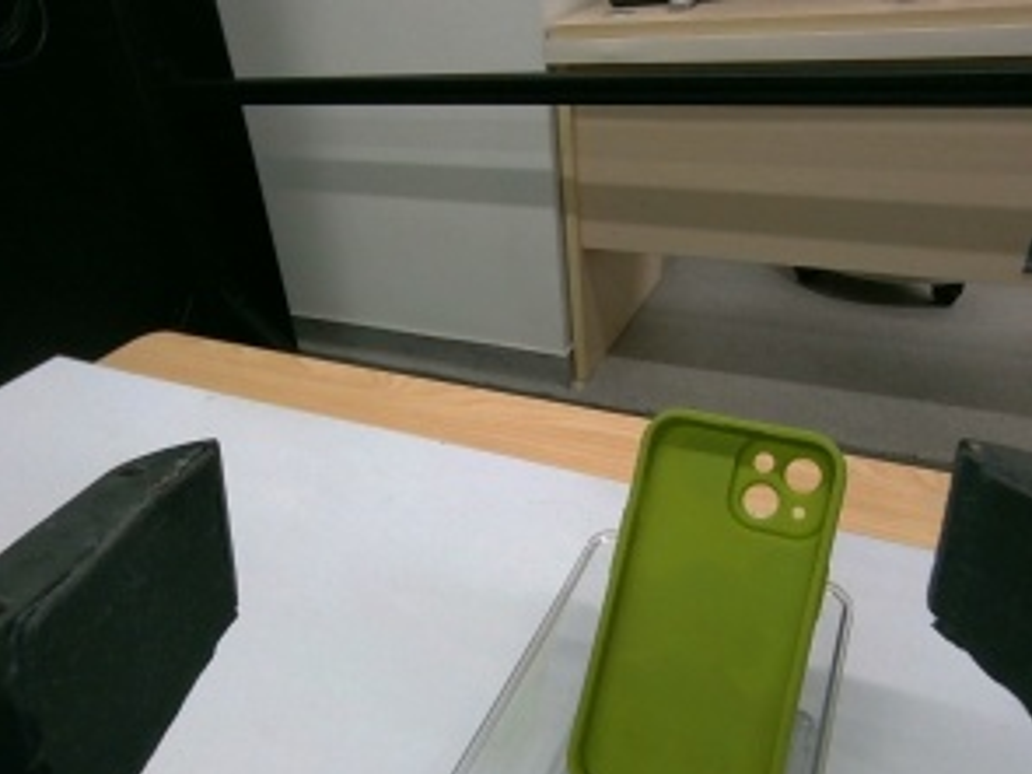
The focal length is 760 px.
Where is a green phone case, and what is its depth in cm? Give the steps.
Position in the image: (676, 758)
Opposite edges: (607, 605), (805, 648)
Size in pixels = √((805 − 607)² + (648 − 605)²) = 203 px
True size ≈ 7.3 cm
Depth = focal length × true size ÷ size in pixels = 760 × 7.3 ÷ 203 = 27.3 cm
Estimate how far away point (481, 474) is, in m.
0.468
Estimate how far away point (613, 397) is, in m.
1.676
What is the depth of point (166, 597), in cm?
7.8
